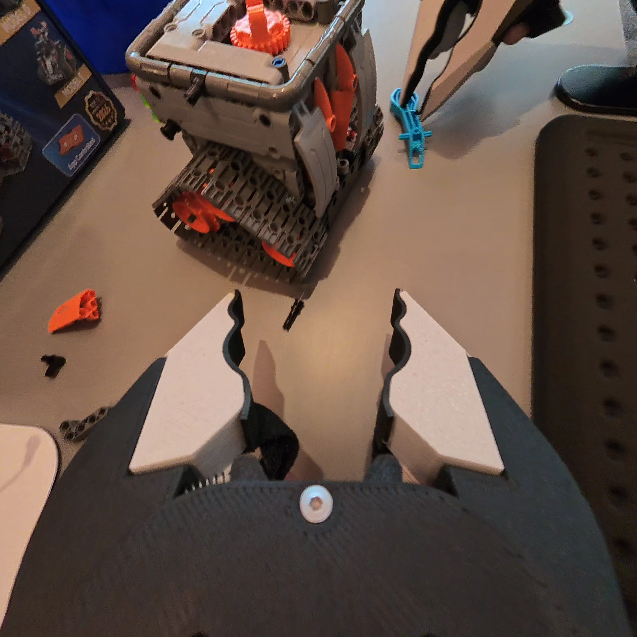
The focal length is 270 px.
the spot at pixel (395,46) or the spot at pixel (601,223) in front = spot at pixel (601,223)
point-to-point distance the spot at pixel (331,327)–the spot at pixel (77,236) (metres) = 0.241
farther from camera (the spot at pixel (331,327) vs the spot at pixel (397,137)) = spot at pixel (397,137)
